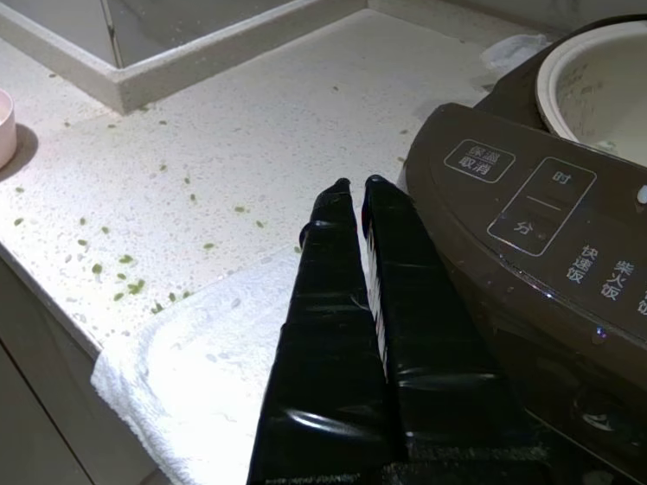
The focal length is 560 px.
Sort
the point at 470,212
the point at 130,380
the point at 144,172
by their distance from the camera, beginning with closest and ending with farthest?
1. the point at 470,212
2. the point at 130,380
3. the point at 144,172

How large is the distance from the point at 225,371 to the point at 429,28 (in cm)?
56.5

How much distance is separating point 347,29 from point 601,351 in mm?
658

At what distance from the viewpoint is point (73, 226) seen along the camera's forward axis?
457 mm

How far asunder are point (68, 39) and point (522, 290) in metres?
0.597

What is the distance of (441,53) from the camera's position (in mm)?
684

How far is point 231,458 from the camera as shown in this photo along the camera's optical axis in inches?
12.37

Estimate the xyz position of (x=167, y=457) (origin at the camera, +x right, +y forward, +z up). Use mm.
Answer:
(-88, 322, -122)

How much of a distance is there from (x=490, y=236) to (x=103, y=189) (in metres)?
0.397

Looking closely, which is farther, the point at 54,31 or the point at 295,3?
the point at 295,3

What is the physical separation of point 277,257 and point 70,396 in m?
0.497

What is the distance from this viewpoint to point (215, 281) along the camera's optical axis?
41.3 centimetres

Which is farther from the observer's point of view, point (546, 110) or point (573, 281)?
point (546, 110)

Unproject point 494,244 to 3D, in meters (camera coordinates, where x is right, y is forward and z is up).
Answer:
(0.056, 0.181, 0.000)

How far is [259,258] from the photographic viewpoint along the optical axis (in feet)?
1.412

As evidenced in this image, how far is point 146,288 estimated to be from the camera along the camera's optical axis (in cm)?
41.0

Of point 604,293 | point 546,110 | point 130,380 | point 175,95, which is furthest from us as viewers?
point 175,95

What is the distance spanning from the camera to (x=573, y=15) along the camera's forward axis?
62.7 cm

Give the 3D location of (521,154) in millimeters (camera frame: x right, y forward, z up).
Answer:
(74, 207, 33)

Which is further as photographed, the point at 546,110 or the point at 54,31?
the point at 54,31

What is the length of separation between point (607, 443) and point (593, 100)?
0.872 ft

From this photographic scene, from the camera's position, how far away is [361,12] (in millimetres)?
769

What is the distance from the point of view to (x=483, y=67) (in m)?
0.658
